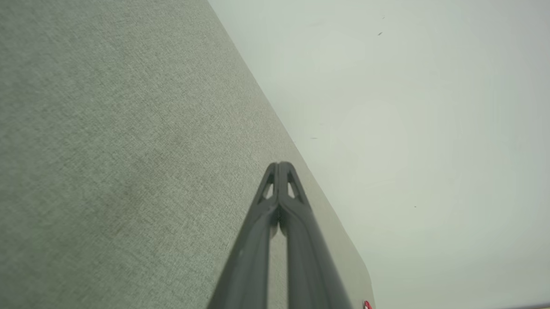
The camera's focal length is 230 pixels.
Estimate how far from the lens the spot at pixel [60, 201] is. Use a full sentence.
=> The distance from the camera to the spot at pixel [60, 201] is 11.5 cm.
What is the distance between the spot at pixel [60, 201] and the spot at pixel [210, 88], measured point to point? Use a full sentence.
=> The actual distance between the spot at pixel [60, 201] and the spot at pixel [210, 88] is close to 20.9 cm.
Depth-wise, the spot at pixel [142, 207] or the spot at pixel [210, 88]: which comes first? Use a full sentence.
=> Looking at the spot at pixel [142, 207] and the spot at pixel [210, 88], the camera sits closer to the spot at pixel [142, 207].
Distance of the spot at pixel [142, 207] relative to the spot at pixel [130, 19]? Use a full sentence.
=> The distance from the spot at pixel [130, 19] to the spot at pixel [142, 207] is 17.4 cm.
